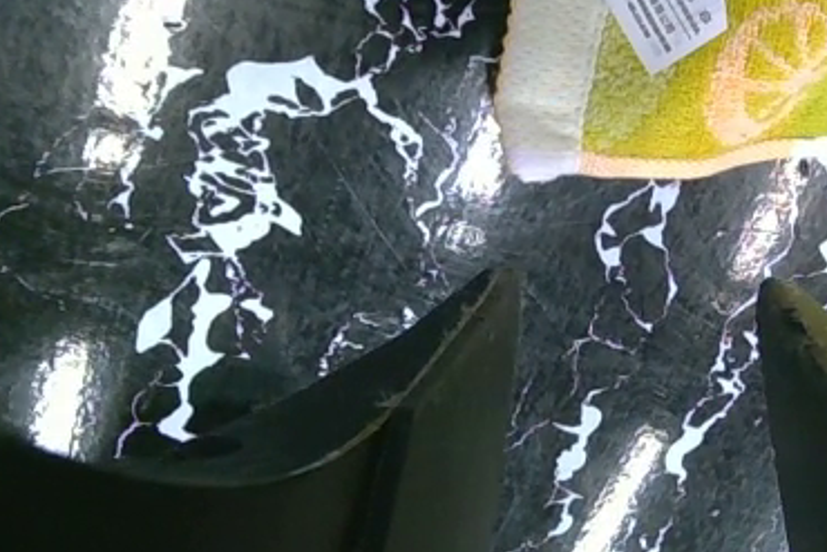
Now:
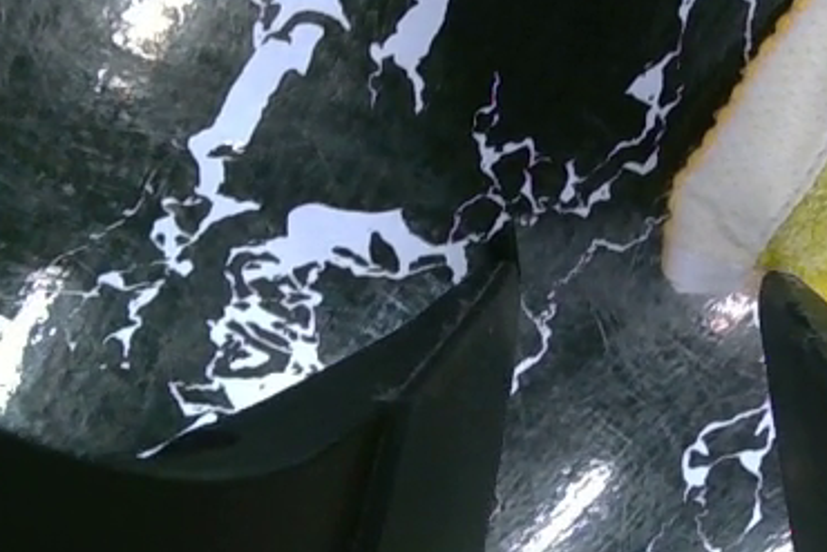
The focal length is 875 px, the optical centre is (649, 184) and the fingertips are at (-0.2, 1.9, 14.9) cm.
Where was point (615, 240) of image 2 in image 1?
[487, 54]
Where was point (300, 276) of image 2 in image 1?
[247, 125]
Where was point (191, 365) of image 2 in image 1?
[180, 217]
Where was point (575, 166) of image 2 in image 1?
out of view
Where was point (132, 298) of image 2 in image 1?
[122, 166]
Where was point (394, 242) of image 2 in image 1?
[314, 84]
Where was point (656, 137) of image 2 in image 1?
out of view
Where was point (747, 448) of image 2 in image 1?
[647, 224]
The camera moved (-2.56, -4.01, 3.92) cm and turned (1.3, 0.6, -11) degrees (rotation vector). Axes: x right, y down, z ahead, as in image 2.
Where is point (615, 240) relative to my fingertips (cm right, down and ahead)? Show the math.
In image 1: (487, 54)
Lens distortion: small
Corrected for the turn = (487, 54) rotated by (-1.3, -0.6, 11) degrees = (504, 45)
Disparity in y = 45 - 240 = -195 px
Pixels from centre = 45 - 184 = -139 px
Depth = (focal length * move down - pixels from centre * move ahead) / disparity = (875 * (-4.01) - (-139) * 3.92) / (-195) = (-3508.75 - (-544.88)) / (-195) = -2963.87 / (-195) = 15.2 cm
Right of the camera = (x - centre x) * depth / focal length = (615 - 649) * 15.2 / 875 = -0.6 cm
Down from the camera = (y - centre y) * depth / focal length = (240 - 184) * 15.2 / 875 = 1.0 cm
Offset = (right, down, depth) - fingertips = (-0.6, 1.0, 15.2) - (-0.2, 1.9, 14.9) = (-0.4, -0.9, 0.3) cm
Between the fingers? maybe
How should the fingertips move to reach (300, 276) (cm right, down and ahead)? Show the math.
In image 1: (247, 125)
Lens distortion: small
Corrected for the turn = (247, 125) rotated by (-1.3, -0.6, 11) degrees = (254, 68)
Disparity in y = 68 - 276 = -208 px
Pixels from centre = 68 - 184 = -116 px
Depth = (focal length * move down - pixels from centre * move ahead) / disparity = (875 * (-4.01) - (-116) * 3.92) / (-208) = (-3508.75 - (-454.72)) / (-208) = -3054.03 / (-208) = 14.7 cm
Right of the camera = (x - centre x) * depth / focal length = (300 - 649) * 14.7 / 875 = -5.9 cm
Down from the camera = (y - centre y) * depth / focal length = (276 - 184) * 14.7 / 875 = 1.5 cm
Offset = (right, down, depth) - fingertips = (-5.9, 1.5, 14.7) - (-0.2, 1.9, 14.9) = (-5.7, -0.4, -0.2) cm
Between the fingers? no
